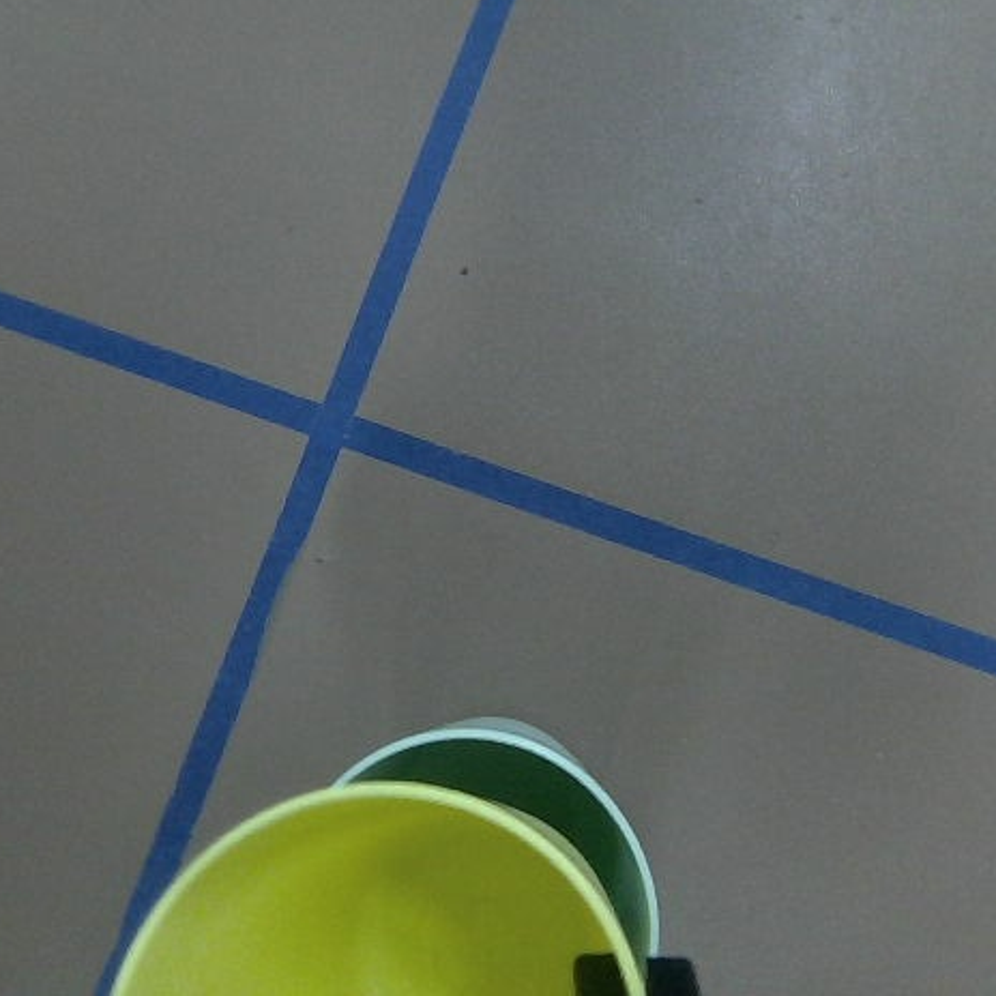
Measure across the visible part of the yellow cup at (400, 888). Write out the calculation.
Real span ≈ 7.3 cm
Edges: (170, 888), (602, 888)
Apparent span = 602 - 170 = 432 px
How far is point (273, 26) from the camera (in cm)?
30.5
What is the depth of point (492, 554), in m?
0.293
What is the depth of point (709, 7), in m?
0.308
